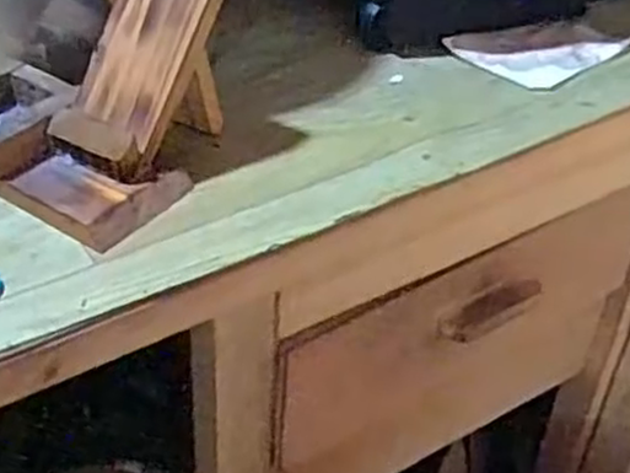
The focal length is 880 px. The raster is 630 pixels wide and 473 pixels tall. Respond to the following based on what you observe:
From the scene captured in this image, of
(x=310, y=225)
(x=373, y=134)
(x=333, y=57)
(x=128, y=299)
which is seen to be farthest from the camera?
(x=333, y=57)

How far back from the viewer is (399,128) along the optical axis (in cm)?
70.2

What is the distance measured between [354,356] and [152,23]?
29.8 cm

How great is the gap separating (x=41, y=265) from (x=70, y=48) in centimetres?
21.5

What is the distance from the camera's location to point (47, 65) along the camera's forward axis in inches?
27.14

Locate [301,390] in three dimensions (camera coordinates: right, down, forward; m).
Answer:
(-0.013, 0.116, 0.686)

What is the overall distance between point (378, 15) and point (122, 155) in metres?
0.303

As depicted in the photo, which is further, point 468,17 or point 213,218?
point 468,17

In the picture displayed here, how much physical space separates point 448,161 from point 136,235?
0.780 feet

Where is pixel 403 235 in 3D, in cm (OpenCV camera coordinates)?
(6.1, -0.2, 66.4)

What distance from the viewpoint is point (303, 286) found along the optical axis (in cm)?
62.6

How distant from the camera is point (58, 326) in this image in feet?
1.706

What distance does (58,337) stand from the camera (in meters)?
0.516

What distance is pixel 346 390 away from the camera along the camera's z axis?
72.1 centimetres

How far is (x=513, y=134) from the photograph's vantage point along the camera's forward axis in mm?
710

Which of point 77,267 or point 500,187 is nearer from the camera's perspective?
point 77,267

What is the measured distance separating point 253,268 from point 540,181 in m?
0.269

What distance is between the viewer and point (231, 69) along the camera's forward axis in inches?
29.60

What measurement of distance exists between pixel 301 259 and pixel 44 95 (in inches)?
9.38

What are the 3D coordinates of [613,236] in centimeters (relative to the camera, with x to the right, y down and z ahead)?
(26.5, -0.2, 86.7)

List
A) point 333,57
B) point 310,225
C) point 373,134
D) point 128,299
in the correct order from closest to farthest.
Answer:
point 128,299 < point 310,225 < point 373,134 < point 333,57

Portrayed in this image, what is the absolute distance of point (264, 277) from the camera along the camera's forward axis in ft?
1.954

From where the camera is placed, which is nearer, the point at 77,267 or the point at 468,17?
the point at 77,267
